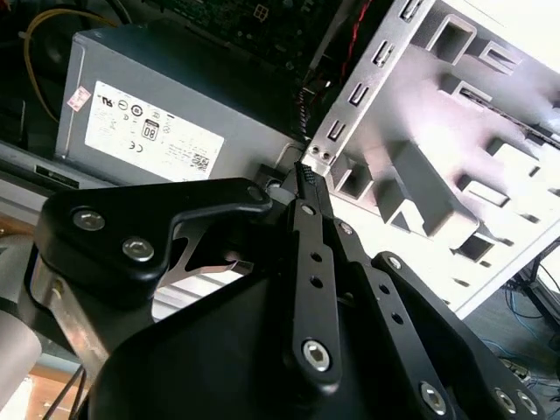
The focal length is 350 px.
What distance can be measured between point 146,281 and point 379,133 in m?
0.328

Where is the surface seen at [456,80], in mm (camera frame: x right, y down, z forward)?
(161, -114, 311)

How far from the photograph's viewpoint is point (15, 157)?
0.685 feet

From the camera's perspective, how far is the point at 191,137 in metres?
0.208

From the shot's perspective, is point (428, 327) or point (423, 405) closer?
point (423, 405)

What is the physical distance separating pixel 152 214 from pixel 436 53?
315 mm

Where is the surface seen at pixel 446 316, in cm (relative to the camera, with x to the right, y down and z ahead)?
(4.9, 3.2, 10.0)

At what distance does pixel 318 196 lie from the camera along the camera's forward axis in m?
0.146

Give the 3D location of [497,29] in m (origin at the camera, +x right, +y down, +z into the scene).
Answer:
(0.195, -0.159, 0.305)

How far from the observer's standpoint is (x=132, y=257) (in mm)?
73

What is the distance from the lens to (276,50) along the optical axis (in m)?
0.310

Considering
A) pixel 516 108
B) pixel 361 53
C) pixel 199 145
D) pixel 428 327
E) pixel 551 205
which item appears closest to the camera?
pixel 428 327

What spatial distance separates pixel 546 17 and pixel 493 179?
0.511ft

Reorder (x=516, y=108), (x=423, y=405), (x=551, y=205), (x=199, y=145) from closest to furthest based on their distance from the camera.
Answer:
(x=423, y=405) < (x=199, y=145) < (x=516, y=108) < (x=551, y=205)

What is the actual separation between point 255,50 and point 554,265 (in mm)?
1479

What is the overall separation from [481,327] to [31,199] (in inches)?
76.34

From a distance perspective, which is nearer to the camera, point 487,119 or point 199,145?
point 199,145

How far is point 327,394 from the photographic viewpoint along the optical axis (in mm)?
62

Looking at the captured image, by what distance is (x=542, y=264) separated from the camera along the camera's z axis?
125.8cm

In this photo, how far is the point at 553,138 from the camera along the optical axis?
328mm

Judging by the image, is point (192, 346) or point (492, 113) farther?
point (492, 113)

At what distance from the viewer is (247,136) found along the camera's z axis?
206 mm

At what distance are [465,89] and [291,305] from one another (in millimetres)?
313
